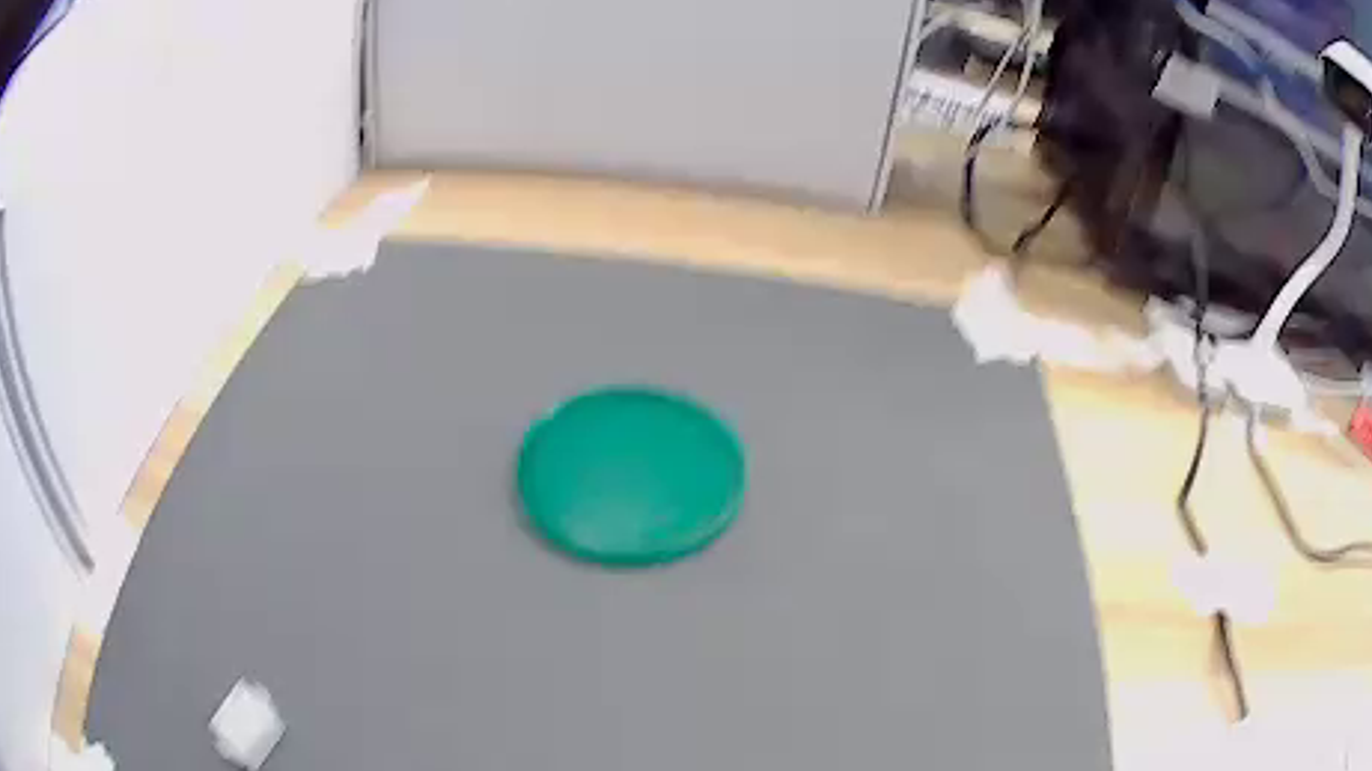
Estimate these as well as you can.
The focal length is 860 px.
I'm curious how wide the green lid seen at (635,480) is. Answer in m. Leave out the unit. 0.086
Depth estimate for the green lid seen at (635,480), please. Answer in m. Leave out the unit. 0.312
What's the depth of the white terminal seen at (245,724) in this frame? Answer in m. Leave out the unit. 0.197
